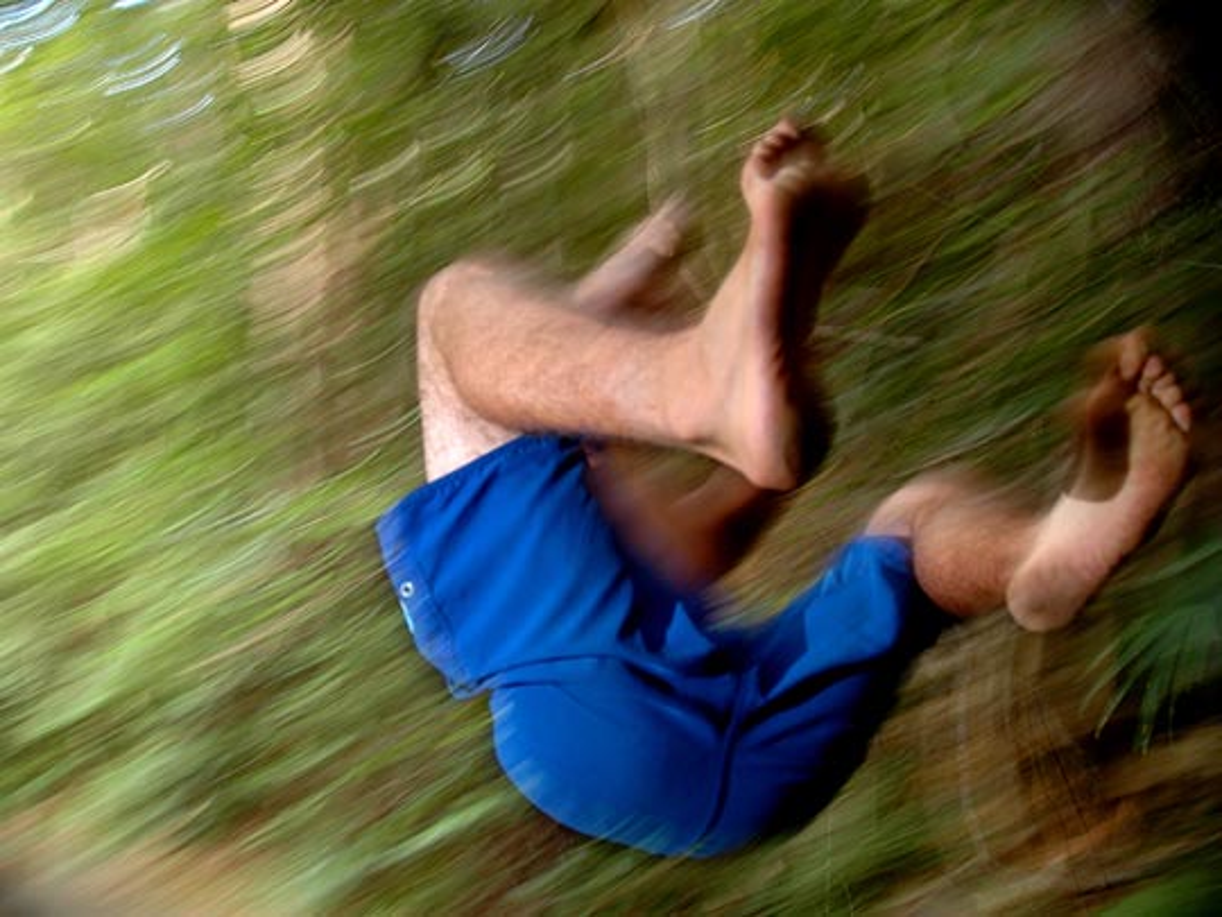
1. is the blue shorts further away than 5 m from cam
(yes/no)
No.
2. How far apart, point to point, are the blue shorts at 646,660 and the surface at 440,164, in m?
About 0.41 m.
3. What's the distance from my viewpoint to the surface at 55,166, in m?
About 2.20 m.
